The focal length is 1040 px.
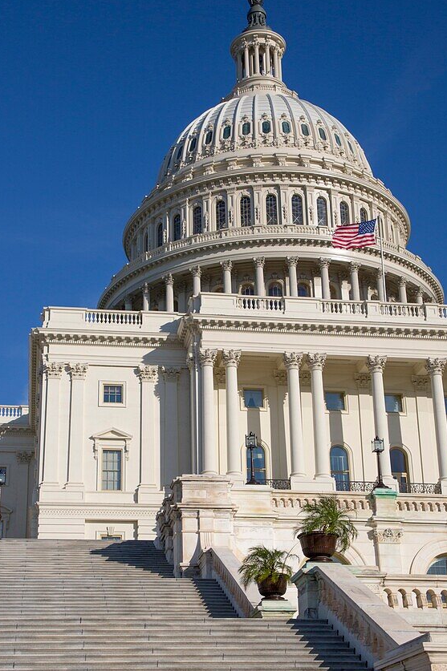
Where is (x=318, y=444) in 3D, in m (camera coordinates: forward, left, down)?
(57.48, -5.28, 6.03)

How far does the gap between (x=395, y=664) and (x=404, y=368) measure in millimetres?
47646

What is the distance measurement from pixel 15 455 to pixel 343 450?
23.4 m

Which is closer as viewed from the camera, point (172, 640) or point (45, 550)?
point (172, 640)

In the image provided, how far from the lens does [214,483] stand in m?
31.3

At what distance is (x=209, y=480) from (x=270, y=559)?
294 inches

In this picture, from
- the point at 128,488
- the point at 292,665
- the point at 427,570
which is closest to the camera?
the point at 292,665

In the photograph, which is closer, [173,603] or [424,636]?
[424,636]

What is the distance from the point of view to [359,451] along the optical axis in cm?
6099

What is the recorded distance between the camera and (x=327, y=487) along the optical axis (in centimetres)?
5568

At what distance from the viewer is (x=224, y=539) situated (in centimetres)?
3083

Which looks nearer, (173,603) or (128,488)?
(173,603)

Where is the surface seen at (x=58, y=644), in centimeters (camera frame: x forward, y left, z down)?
(1933, 308, 578)

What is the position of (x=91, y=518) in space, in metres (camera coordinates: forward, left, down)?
(54.66, 6.94, 9.65)

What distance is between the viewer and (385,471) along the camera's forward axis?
58.3m

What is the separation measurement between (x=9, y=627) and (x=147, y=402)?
38.7 meters

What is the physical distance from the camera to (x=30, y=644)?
19104 mm

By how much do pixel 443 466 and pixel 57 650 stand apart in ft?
138

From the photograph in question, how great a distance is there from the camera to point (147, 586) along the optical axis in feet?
89.1

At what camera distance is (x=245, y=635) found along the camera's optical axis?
20.1 meters

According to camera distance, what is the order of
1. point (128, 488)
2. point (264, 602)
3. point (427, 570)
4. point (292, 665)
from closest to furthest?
point (292, 665), point (264, 602), point (427, 570), point (128, 488)

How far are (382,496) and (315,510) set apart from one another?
9.89 meters

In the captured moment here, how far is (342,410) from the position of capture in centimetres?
6188
